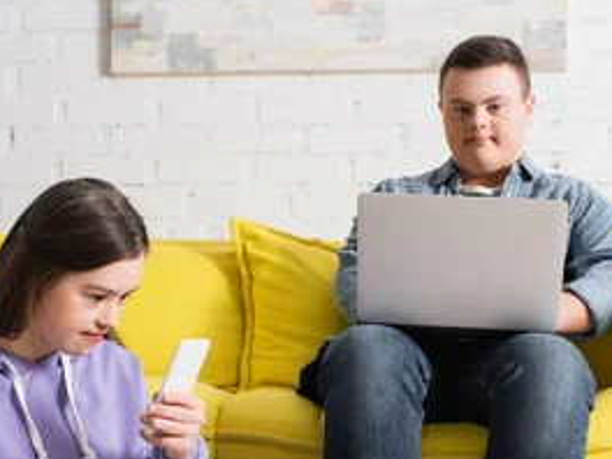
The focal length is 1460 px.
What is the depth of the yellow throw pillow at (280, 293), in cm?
284.8
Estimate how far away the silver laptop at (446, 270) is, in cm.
212.7
